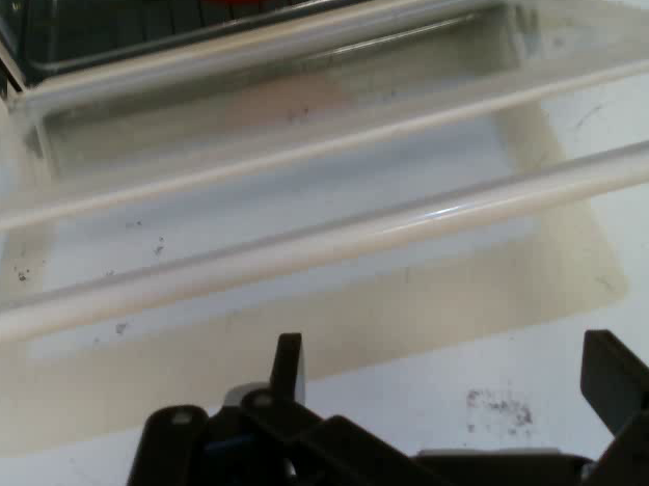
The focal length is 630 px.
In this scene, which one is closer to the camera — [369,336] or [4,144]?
[369,336]

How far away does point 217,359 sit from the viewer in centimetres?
38.6

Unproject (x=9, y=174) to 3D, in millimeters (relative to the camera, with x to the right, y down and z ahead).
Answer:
(-248, -54, 501)

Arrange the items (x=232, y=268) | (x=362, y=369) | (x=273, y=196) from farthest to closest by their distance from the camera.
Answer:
(x=273, y=196), (x=362, y=369), (x=232, y=268)

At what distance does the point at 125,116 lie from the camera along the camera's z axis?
0.519 m

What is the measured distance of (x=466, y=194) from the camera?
0.278 meters

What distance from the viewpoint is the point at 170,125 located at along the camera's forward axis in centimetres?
50.8

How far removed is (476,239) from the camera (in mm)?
410

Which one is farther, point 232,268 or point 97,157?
point 97,157

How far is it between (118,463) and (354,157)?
0.839 feet

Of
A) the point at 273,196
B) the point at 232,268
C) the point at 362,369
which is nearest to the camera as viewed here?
the point at 232,268

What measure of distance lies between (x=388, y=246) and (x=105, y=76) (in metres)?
0.302

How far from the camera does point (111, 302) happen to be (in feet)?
0.896

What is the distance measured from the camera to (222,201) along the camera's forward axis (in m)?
0.456

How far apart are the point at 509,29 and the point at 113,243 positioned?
349 millimetres

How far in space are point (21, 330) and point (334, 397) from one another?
0.558 feet

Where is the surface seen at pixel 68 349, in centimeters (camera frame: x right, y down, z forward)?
(-16.3, 6.8, 40.4)

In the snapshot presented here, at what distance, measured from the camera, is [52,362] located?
40.0cm

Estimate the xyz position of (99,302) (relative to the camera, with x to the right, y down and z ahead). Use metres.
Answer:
(-0.097, 0.026, 0.273)

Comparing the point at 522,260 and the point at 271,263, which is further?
the point at 522,260

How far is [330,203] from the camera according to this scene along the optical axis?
1.450 feet

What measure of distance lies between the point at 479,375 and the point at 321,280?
0.115 meters

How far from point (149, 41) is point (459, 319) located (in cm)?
31.2
